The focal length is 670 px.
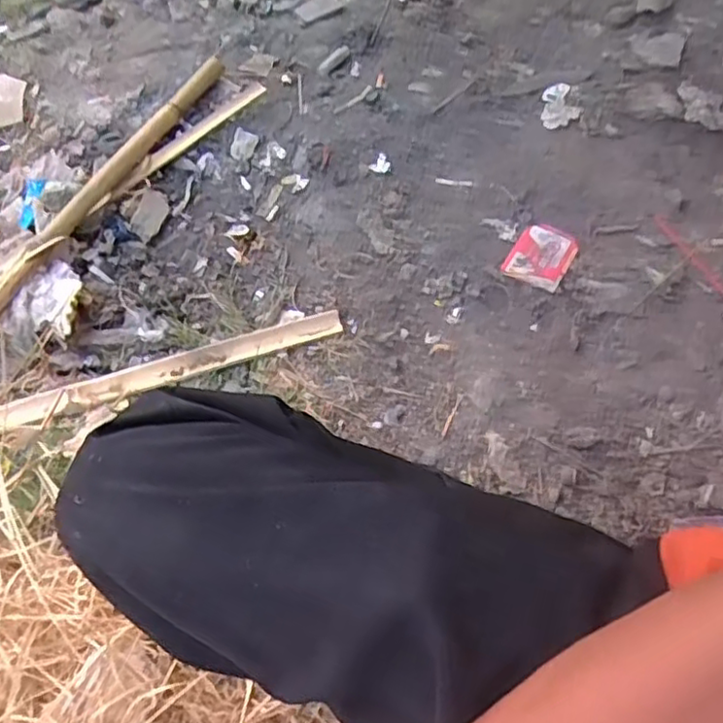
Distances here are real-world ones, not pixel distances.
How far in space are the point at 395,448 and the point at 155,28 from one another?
0.982 meters

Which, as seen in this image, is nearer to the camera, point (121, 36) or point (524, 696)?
point (524, 696)

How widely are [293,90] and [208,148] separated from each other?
0.623 ft

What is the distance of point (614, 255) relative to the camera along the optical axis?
89.5 centimetres

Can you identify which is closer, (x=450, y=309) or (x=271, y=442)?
(x=271, y=442)

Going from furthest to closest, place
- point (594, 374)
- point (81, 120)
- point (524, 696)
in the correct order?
point (81, 120) → point (594, 374) → point (524, 696)

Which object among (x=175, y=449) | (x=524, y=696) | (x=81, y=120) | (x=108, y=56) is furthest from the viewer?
(x=108, y=56)

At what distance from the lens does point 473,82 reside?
1.124 metres

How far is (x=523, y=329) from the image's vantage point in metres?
0.841

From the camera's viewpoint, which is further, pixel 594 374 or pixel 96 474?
pixel 594 374

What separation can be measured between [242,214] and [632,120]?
61.1 cm

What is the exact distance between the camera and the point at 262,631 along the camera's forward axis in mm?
368

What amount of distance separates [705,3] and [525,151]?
0.510 metres

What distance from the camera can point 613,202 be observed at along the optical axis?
0.942 m

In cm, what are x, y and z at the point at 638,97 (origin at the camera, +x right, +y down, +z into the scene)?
(43.4, -41.2, 104.6)

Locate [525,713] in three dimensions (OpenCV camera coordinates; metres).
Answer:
(0.073, 0.157, 0.298)

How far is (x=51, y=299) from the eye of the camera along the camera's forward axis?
0.859 m

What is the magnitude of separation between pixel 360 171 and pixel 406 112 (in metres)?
0.155

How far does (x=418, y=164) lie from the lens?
39.78 inches

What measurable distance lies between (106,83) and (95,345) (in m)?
0.563

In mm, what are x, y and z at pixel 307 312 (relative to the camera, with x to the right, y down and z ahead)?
(-69, -63, 857)

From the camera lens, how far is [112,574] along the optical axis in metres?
0.395

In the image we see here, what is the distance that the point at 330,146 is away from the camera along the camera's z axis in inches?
40.68
